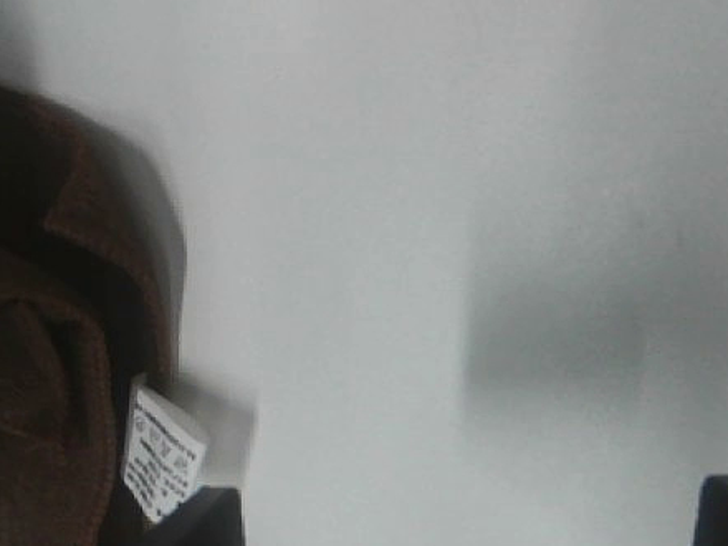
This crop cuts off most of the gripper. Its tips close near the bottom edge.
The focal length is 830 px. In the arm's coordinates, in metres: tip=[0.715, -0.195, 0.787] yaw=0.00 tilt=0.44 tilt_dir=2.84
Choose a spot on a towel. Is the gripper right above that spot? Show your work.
Towel: at (15, 376)
Where the gripper would land: (552, 441)
Error right in the image ≈ -0.149 m
Error up in the image ≈ -0.007 m (as if seen from straight overhead; perspective puts the point's pixel above the landing spot)
Image right, in the arm's axes = (cos(yaw), sin(yaw)) = (cos(0.00), sin(0.00)) = (1.000, 0.000)
Image up, in the arm's axes = (-sin(yaw), cos(yaw)) = (0.000, 1.000)
Move = error right * image right + error up * image up = -0.149 * (1.000, 0.000) + (-0.007) * (0.000, 1.000) = (-0.149, -0.007) m
New position = tip + move = (0.715, -0.195) + (-0.149, -0.007) = (0.566, -0.202) m
Length of the move = sqrt((-0.149)^2 + (-0.007)^2) = 0.149 m
Lined up (within 0.02 m)? 0.149 >= 0.02, so no
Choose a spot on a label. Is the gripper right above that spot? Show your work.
Label: at (166, 447)
Where the gripper would land: (552, 441)
Error right in the image ≈ -0.096 m
Error up in the image ≈ -0.017 m
Image right, in the arm's axes = (cos(yaw), sin(yaw)) = (cos(0.00), sin(0.00)) = (1.000, 0.000)
Image up, in the arm's axes = (-sin(yaw), cos(yaw)) = (0.000, 1.000)
Move = error right * image right + error up * image up = -0.096 * (1.000, 0.000) + (-0.017) * (0.000, 1.000) = (-0.096, -0.017) m
New position = tip + move = (0.715, -0.195) + (-0.096, -0.017) = (0.619, -0.212) m
Length of the move = sqrt((-0.096)^2 + (-0.017)^2) = 0.097 m
Lined up (within 0.02 m)? 0.097 >= 0.02, so no
